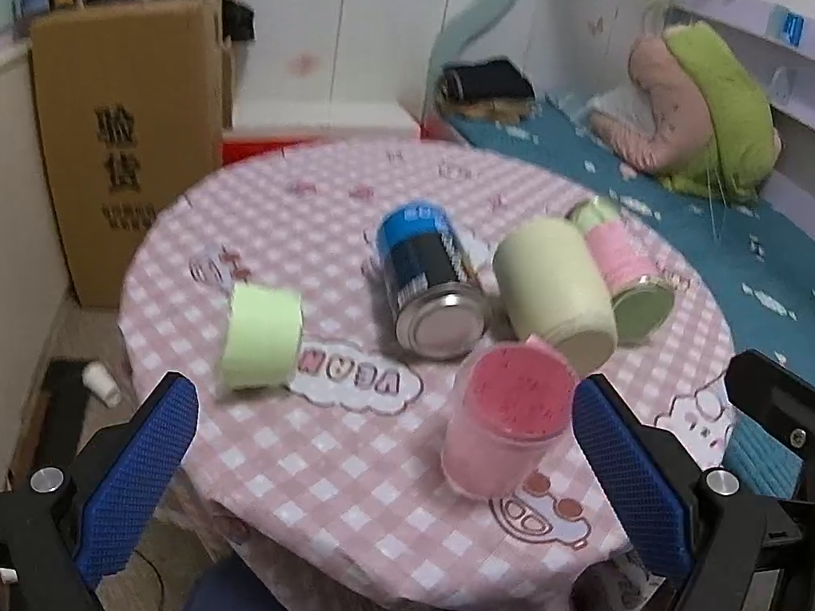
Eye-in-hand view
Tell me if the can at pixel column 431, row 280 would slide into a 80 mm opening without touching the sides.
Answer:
Yes.
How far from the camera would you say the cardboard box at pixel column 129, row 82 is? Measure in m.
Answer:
0.952 m.
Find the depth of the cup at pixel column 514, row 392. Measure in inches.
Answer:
9.0 in.
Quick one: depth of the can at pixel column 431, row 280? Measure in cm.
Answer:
30.5 cm.
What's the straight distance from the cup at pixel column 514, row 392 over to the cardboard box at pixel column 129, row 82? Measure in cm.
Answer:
105.7 cm.
